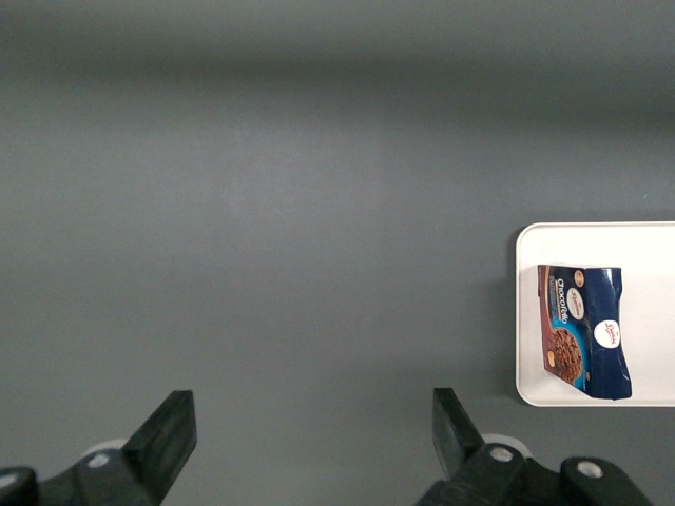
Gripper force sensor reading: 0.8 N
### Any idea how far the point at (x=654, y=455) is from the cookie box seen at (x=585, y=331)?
roughly 27.9 cm

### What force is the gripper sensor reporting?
0.8 N

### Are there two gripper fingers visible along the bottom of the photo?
Yes, two

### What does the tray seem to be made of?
The tray seems to be made of smooth plastic.

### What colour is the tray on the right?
White

